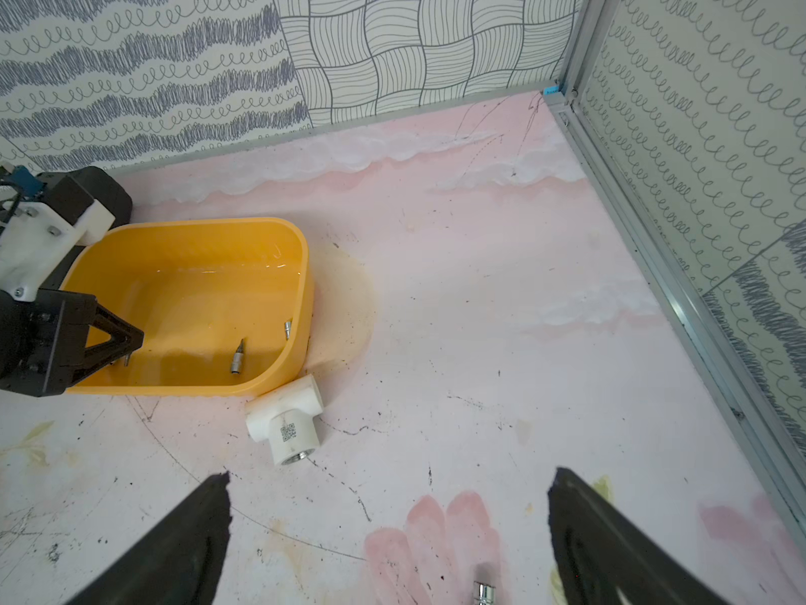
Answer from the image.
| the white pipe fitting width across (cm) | 6 |
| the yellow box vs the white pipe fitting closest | white pipe fitting |
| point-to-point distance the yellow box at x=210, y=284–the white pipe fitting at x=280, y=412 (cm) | 18 |
